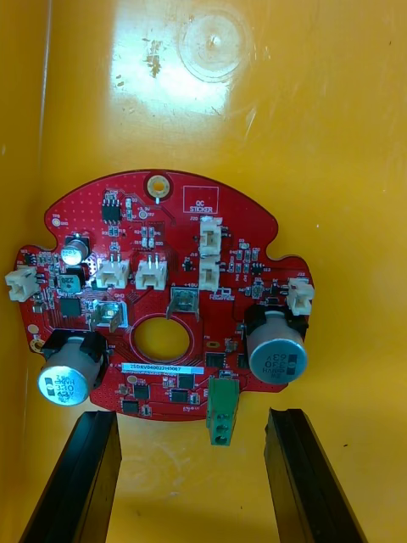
What does the round red circuit board measure across (centimetres)?
8.8 centimetres
Compute the depth of the round red circuit board in camera coordinates. Measure in centimetres.
9.5 centimetres
